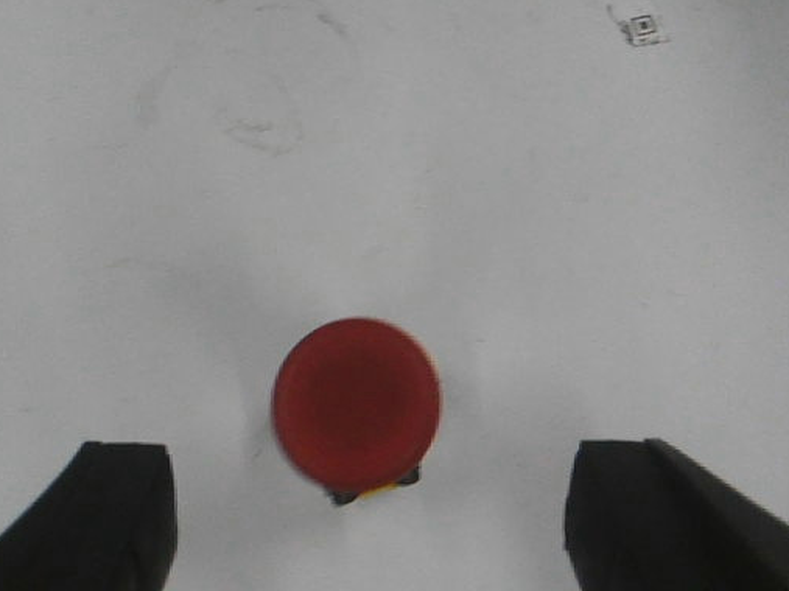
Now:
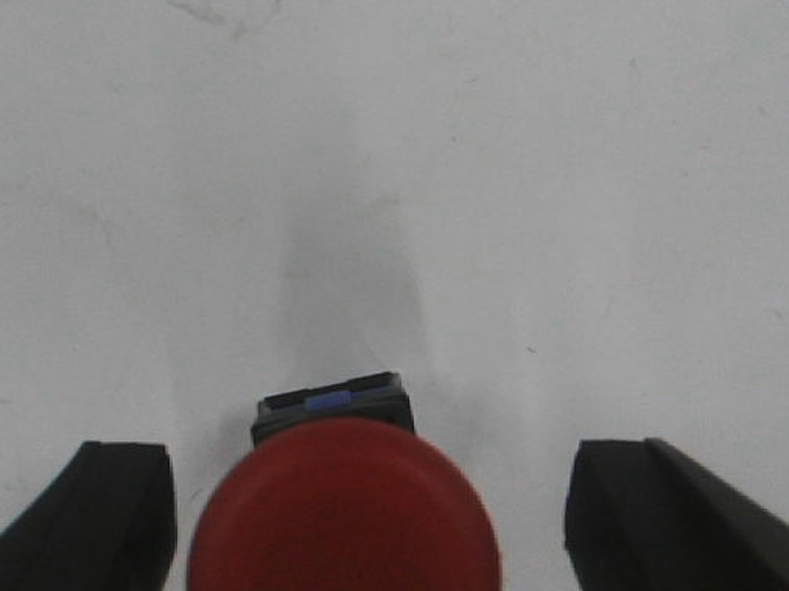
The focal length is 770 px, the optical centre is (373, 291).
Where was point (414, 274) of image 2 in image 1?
[399, 295]
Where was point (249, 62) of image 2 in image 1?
[284, 170]
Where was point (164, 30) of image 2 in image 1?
[229, 155]
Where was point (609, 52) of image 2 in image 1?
[513, 148]
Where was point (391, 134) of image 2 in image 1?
[377, 207]
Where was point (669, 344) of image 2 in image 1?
[577, 330]
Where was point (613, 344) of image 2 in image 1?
[538, 332]
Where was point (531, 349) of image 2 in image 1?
[482, 339]
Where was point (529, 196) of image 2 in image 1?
[471, 240]
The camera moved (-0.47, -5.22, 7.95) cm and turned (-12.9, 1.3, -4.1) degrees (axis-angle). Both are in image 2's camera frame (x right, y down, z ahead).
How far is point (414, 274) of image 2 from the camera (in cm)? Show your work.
Match in image 1: (399, 295)
Lens distortion: small
With the camera's turn undone = (399, 295) rotated by (12.9, -1.3, 4.1) degrees = (388, 120)
Disparity in y = 120 - 274 = -154 px
Pixels from centre = 120 - 291 = -171 px
Depth = (focal length * move down - pixels from centre * move ahead) / disparity = (770 * (-5.22) - (-171) * 7.95) / (-154) = (-4019.4 - (-1359.45)) / (-154) = -2659.95 / (-154) = 17.3 cm
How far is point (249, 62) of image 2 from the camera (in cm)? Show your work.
Match in image 1: (284, 170)
Lens distortion: small
With the camera's turn undone = (284, 170) rotated by (12.9, -1.3, 4.1) degrees = (276, -25)
Disparity in y = -25 - 62 = -87 px
Pixels from centre = -25 - 291 = -316 px
Depth = (focal length * move down - pixels from centre * move ahead) / disparity = (770 * (-5.22) - (-316) * 7.95) / (-87) = (-4019.4 - (-2512.2)) / (-87) = -1507.2 / (-87) = 17.3 cm
